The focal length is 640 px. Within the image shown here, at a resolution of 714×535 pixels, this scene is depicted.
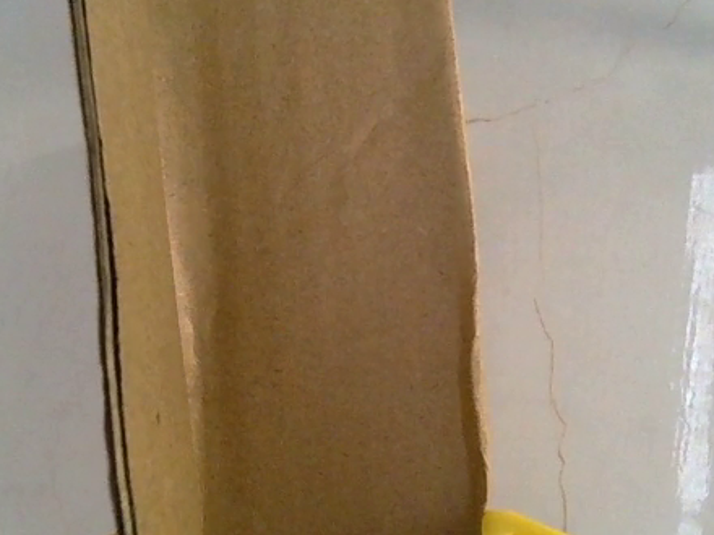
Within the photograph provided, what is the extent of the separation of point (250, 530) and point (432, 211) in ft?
0.158

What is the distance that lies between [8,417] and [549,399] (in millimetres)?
225

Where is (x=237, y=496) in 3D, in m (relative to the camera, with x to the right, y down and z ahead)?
(-0.015, 0.030, 0.080)

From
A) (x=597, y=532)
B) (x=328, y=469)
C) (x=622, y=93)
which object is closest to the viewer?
(x=328, y=469)

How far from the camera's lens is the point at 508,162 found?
10.39 inches

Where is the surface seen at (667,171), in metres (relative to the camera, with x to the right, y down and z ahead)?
(0.121, -0.037, 0.256)

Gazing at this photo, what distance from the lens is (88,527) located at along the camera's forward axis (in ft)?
0.820

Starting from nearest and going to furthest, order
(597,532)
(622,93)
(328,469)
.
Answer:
1. (328,469)
2. (597,532)
3. (622,93)

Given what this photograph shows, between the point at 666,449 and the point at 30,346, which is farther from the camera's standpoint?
the point at 30,346

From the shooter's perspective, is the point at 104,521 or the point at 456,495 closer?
the point at 456,495

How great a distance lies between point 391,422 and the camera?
83mm

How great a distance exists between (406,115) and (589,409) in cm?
18.7

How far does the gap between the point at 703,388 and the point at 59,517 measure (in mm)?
259

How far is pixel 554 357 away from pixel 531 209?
59mm

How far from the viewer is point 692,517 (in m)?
0.227

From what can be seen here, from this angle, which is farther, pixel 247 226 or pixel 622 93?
pixel 622 93

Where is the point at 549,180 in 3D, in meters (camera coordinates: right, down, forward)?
(0.076, -0.034, 0.260)

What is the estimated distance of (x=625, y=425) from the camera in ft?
0.777

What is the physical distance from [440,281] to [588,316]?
0.591ft

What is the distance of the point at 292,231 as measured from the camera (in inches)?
3.34

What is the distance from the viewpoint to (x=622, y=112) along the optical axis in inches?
10.36

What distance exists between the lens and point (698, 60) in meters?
0.264

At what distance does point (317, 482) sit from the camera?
0.081m
